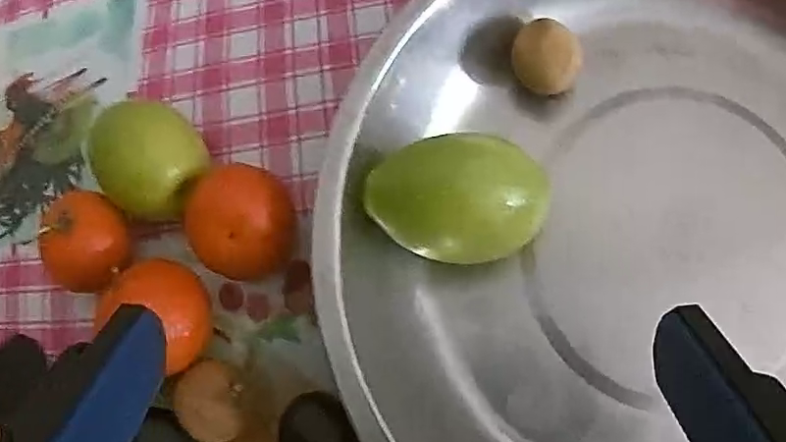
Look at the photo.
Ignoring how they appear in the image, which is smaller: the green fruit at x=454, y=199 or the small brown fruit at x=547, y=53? the small brown fruit
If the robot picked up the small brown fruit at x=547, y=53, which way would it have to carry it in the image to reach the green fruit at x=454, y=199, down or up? down
